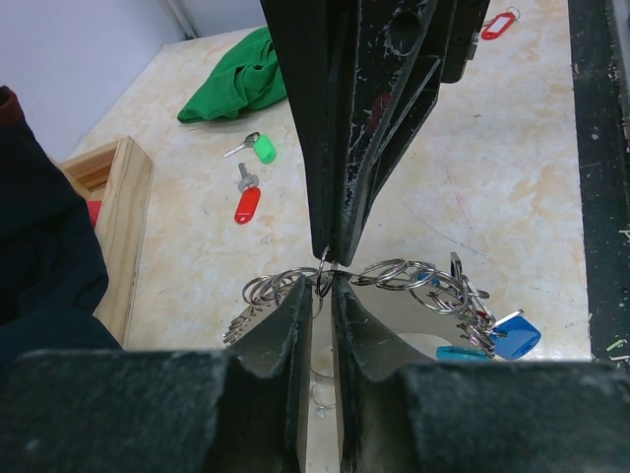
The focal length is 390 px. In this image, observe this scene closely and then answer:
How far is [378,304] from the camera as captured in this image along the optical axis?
0.551 ft

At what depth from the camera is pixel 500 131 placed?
0.366 m

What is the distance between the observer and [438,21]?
0.113 metres

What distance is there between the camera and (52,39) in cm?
59.5

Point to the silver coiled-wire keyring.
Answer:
[394,273]

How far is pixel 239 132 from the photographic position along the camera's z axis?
505 millimetres

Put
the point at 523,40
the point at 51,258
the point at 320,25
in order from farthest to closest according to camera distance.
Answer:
1. the point at 523,40
2. the point at 51,258
3. the point at 320,25

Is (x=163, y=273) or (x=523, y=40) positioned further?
(x=523, y=40)

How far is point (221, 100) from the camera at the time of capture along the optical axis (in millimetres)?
491

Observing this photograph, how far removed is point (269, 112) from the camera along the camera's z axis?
20.07 inches

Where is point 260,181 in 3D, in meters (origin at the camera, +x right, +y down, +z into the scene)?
(-0.067, -0.062, 0.433)

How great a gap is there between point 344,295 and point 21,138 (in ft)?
0.969

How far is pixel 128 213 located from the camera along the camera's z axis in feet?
1.407

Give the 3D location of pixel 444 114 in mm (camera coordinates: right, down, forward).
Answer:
(131, -129, 404)

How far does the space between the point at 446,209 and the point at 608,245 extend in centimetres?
12.2

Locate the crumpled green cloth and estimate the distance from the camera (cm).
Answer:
(241, 84), 47.3 cm

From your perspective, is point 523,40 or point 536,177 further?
point 523,40

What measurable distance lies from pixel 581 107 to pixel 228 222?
1.216 ft

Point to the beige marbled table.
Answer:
(512, 177)

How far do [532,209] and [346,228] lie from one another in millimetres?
244
